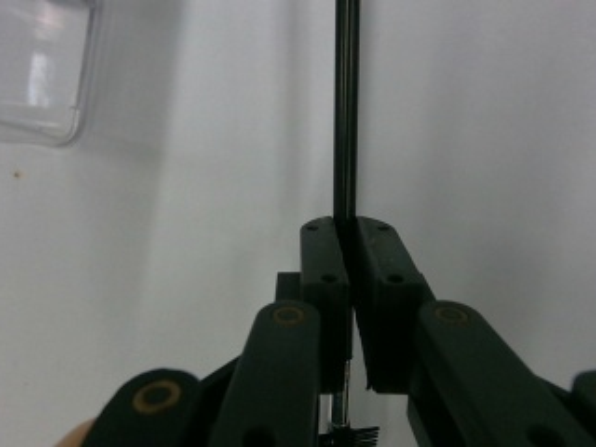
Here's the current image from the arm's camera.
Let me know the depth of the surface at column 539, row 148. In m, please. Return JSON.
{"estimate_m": 0.117}
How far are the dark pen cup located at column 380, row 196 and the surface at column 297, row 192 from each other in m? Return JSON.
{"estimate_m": null}
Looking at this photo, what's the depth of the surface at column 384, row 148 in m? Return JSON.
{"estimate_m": 0.120}
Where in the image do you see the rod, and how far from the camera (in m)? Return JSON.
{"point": [347, 112], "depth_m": 0.092}
